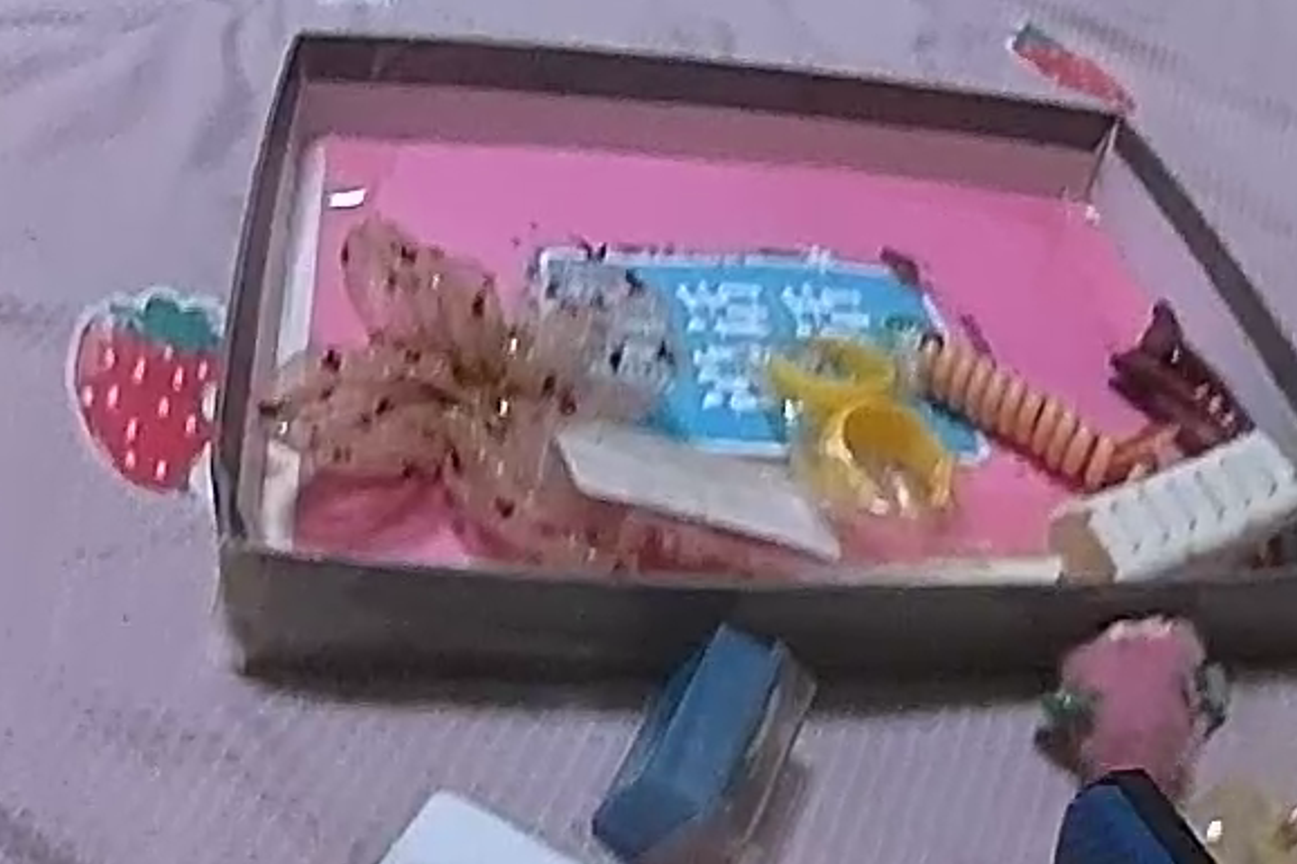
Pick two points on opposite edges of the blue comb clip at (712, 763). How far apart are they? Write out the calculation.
True span ≈ 3.0 cm
Edges: (637, 733), (777, 789)
Span in the image = √((777 - 637)² + (789 - 733)²) = 151 px
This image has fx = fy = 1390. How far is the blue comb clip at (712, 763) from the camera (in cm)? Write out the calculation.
Depth = focal length · true span / span in the image = 1390 · 3.0 / 151 = 27.6 cm
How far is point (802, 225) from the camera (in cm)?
44.7
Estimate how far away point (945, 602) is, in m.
0.289
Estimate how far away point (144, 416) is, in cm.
34.8
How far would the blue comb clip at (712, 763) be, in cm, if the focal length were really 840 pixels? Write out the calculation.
Depth = focal length · true span / span in the image = 840 · 3.0 / 151 = 16.7 cm
